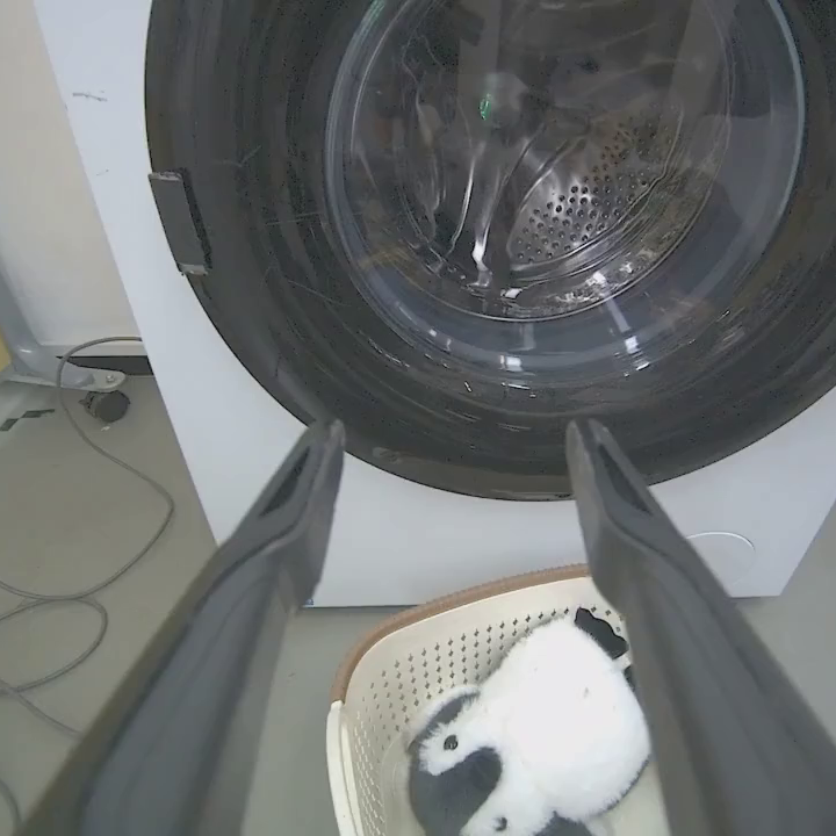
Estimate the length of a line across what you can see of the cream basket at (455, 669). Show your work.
Real size: about 25.7 cm
Edges: (330, 784), (566, 568)
Size in pixels = sqrt((566 - 330)^2 + (784 - 568)^2) = 320 px
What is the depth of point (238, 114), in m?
0.32
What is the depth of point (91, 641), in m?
0.64
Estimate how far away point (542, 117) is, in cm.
38.4
